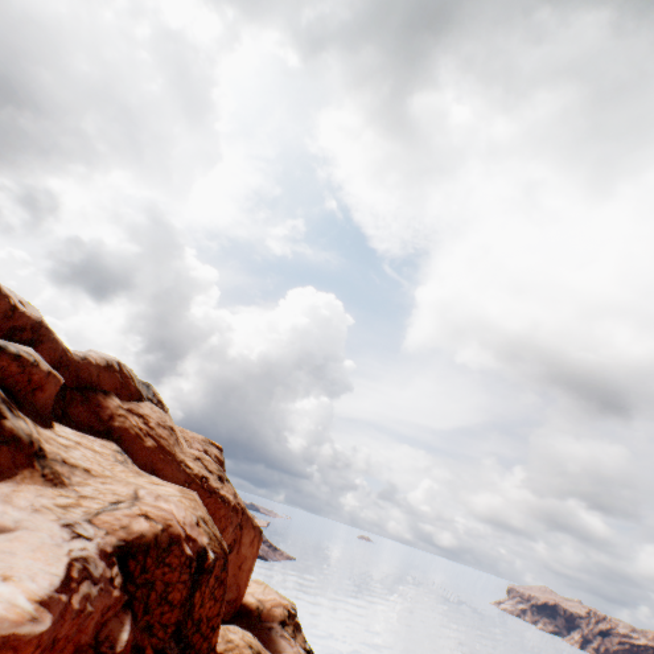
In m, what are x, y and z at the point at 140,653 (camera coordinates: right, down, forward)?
(-6.31, 11.04, 14.07)

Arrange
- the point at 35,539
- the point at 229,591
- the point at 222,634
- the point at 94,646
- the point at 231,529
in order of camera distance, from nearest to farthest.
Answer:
the point at 94,646 → the point at 35,539 → the point at 222,634 → the point at 231,529 → the point at 229,591

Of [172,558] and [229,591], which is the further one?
[229,591]

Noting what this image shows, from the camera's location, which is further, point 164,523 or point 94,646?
point 164,523

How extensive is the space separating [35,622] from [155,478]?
13.4 m

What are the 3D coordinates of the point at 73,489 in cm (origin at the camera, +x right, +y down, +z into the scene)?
(-1081, 696, 1772)

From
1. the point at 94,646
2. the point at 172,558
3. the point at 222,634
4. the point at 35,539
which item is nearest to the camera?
the point at 94,646

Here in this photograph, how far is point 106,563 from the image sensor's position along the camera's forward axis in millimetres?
14471

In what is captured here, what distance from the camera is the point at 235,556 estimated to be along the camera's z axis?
122 ft

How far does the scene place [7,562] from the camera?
1215cm

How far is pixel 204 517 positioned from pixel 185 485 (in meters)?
10.4

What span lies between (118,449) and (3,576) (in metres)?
15.2

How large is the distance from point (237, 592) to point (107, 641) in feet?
92.8

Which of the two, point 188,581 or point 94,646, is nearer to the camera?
point 94,646

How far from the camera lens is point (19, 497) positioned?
1529 centimetres

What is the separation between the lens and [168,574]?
16224mm

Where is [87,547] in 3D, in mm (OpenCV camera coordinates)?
(-8283, 7661, 14402)

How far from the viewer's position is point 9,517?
1401 centimetres

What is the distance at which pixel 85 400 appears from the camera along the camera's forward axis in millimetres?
27199

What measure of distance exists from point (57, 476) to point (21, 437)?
7.13 feet

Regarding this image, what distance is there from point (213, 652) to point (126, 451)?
44.9 ft

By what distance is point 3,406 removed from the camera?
17615 mm

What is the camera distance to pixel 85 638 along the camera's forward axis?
12.5 m
